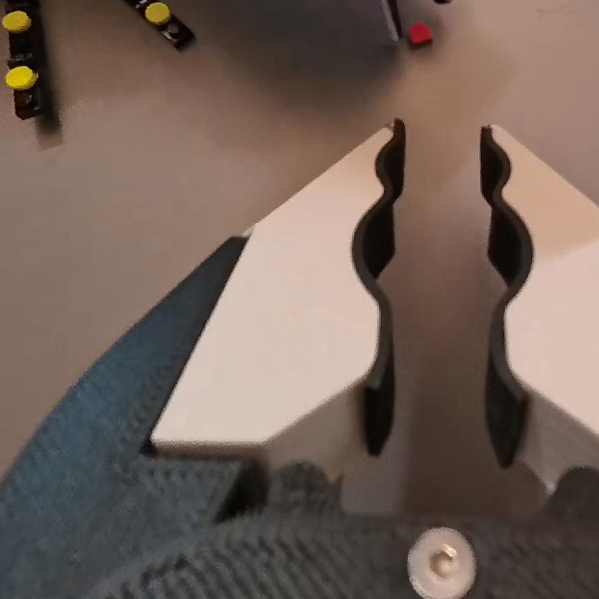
Input: Pick the farther one: point (24, 36) or point (191, 339).
A. point (191, 339) B. point (24, 36)
Output: B.
Input: How far into the scene is point (327, 242), counting from the camera?
A. 6.9 in B. 3.7 in
Output: B.
Input: How far is point (391, 448) from me, looking through this camera?
A. 13.0 in B. 6.7 in
Output: B.
Input: Point (501, 199) — depth?
A. 3.8 in B. 5.9 in
Output: A.
